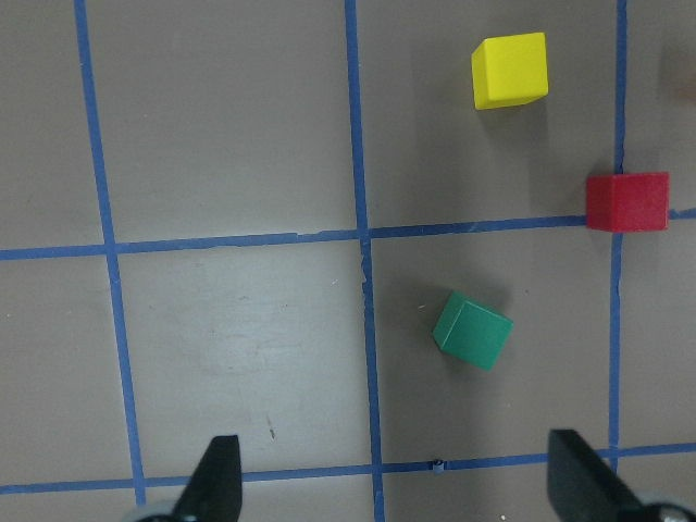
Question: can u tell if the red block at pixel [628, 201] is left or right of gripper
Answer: Hmm, right.

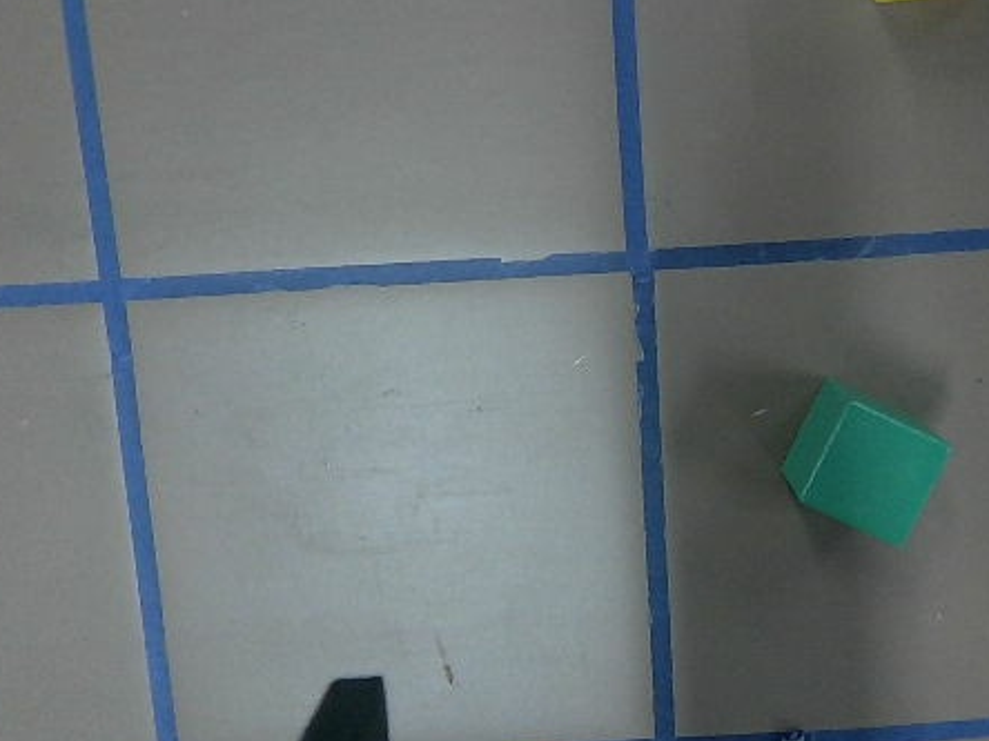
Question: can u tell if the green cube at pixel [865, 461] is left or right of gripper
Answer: Hmm, right.

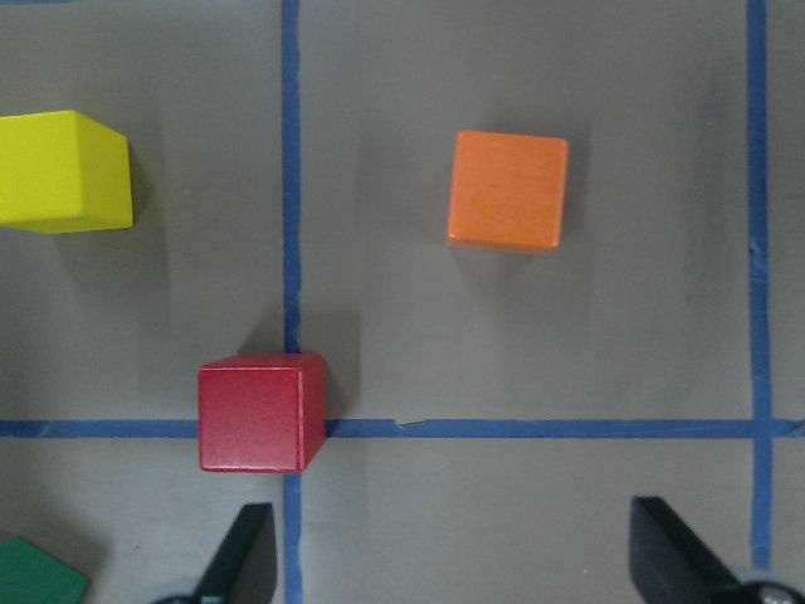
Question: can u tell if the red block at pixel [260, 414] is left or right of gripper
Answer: Hmm, left.

